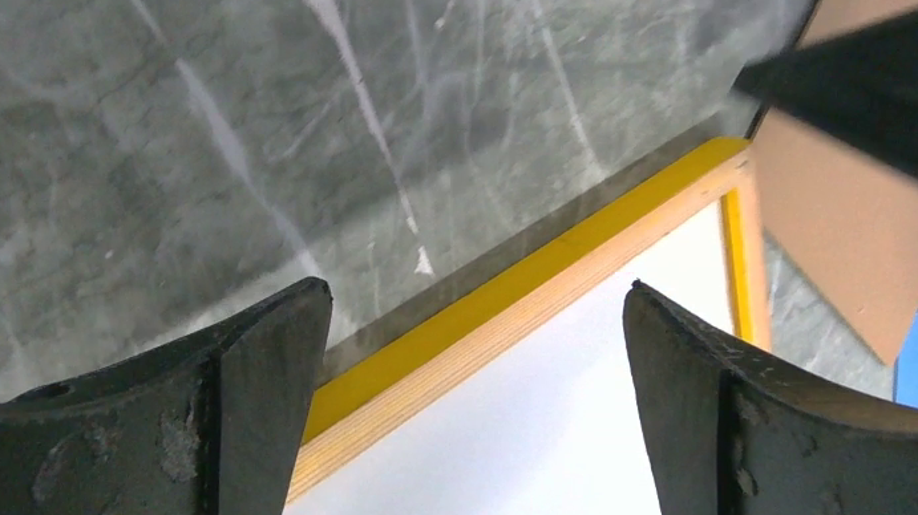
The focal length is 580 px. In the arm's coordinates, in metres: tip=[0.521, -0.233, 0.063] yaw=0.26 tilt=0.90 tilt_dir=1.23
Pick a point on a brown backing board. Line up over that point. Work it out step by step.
Brown backing board: pixel (860, 224)
Spot straight below the gripper: (400, 256)
Gap right in the picture ≈ 0.310 m
Gap up in the picture ≈ -0.020 m, ignoring height (the point only appears above the landing spot because of the viewpoint)
Picture right, in the arm's axes = (cos(yaw), sin(yaw)) = (cos(0.26), sin(0.26)) = (0.966, 0.257)
Picture up, in the arm's axes = (-sin(yaw), cos(yaw)) = (-0.257, 0.966)
Move = gap right × picture right + gap up × picture up = 0.310 × (0.966, 0.257) + (-0.020) × (-0.257, 0.966) = (0.305, 0.060) m
Target = tip + move = (0.521, -0.233) + (0.305, 0.060) = (0.826, -0.173) m
Length of the move = √(0.305² + 0.060²) = 0.311 m
Already lined up (within 0.02 m)? 0.311 ≥ 0.02, so no
